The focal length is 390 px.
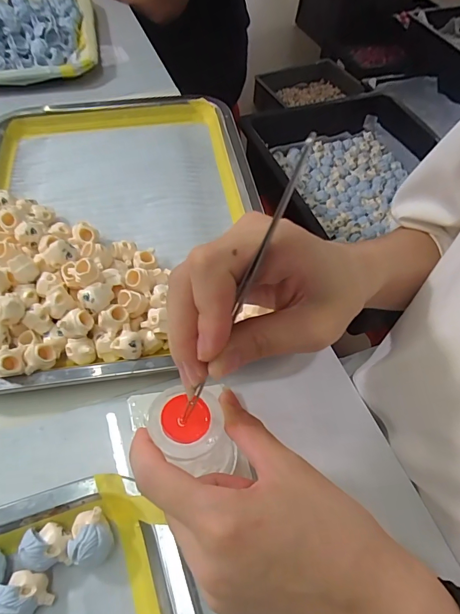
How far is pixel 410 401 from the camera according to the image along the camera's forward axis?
0.223 m

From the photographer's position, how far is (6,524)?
20.4 centimetres

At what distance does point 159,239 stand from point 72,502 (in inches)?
9.12

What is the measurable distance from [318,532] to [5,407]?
22.9cm

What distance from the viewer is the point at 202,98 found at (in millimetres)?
476

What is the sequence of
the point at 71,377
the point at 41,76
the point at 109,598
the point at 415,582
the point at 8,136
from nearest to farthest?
the point at 415,582 → the point at 109,598 → the point at 71,377 → the point at 8,136 → the point at 41,76

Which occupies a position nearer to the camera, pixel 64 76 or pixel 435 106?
pixel 64 76

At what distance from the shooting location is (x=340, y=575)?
0.144 metres

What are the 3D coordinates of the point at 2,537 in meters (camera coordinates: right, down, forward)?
(-0.131, 0.133, 0.204)

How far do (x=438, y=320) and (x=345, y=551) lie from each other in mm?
131

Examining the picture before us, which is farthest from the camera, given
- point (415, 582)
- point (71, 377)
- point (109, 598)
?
point (71, 377)

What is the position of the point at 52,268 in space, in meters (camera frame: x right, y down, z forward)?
(-0.138, -0.029, 0.297)

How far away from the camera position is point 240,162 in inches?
16.31

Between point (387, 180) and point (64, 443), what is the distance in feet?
2.305

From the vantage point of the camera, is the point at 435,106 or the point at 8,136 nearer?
the point at 8,136

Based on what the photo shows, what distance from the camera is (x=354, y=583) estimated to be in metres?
0.143

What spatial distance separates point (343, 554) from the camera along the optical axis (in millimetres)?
147

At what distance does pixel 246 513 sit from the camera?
0.146 meters

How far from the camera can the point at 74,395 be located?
274mm

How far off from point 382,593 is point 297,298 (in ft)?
0.400

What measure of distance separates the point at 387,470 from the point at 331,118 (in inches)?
27.19

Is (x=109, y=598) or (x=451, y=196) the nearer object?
(x=109, y=598)

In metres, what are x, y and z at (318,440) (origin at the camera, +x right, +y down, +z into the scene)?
(0.060, 0.092, 0.260)
